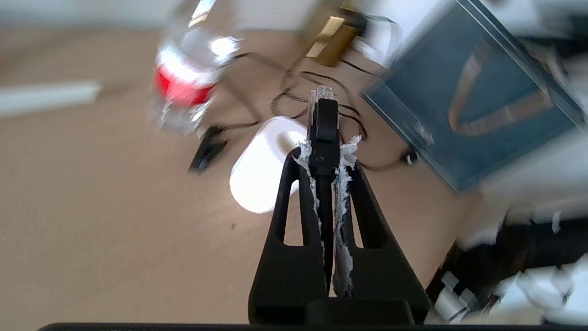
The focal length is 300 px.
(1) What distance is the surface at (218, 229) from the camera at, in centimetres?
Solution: 34.6
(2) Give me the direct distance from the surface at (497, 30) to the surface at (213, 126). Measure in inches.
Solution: 19.4
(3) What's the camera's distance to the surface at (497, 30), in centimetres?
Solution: 49.3
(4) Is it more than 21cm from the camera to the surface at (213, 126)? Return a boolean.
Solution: true
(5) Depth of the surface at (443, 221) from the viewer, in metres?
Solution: 0.586
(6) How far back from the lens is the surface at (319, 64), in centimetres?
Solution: 65.0
